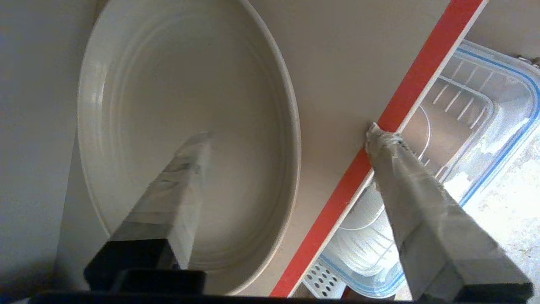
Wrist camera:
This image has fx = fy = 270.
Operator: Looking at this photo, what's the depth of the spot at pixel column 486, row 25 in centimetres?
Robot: About 25.1 cm from the camera.
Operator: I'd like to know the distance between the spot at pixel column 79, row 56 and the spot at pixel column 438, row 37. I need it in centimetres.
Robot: Approximately 28.8 cm.
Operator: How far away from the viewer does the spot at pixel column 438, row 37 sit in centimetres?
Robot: The camera is 10.0 cm from the spot at pixel column 438, row 37.
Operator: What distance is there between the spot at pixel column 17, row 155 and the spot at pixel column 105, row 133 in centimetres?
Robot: ~15.6 cm
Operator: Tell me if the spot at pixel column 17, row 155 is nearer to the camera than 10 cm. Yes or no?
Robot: No
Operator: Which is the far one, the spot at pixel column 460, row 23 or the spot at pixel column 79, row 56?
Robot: The spot at pixel column 79, row 56 is further.
